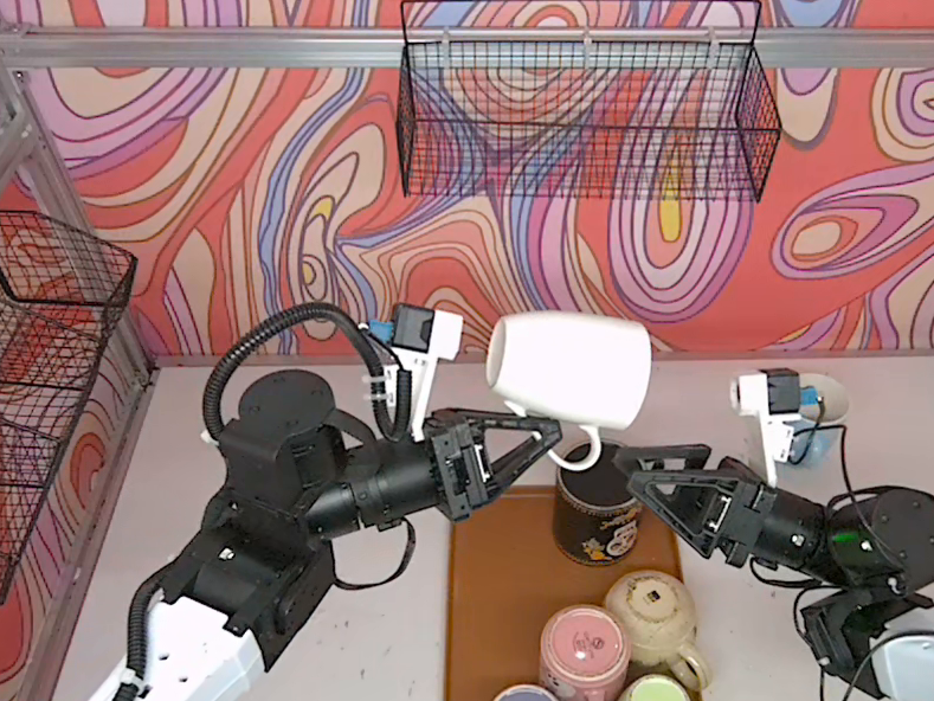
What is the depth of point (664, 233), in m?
1.124
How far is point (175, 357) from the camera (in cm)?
125.7
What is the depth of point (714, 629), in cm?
96.5
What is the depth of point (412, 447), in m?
0.589
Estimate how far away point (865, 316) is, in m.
1.236
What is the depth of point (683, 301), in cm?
120.6
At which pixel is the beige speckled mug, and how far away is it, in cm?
(657, 611), 88.2 cm
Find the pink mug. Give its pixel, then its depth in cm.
(585, 647), 83.1 cm
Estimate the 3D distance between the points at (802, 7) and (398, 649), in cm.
80.7
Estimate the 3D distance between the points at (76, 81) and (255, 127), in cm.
18.9
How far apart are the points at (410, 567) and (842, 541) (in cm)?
31.3
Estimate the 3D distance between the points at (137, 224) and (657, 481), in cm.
80.2
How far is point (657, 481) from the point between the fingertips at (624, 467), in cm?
4.5
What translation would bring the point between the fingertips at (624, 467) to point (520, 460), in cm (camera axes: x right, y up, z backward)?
-8.1, 0.6, 5.2
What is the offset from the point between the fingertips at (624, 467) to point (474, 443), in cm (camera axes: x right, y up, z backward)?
-11.2, 1.8, 7.6
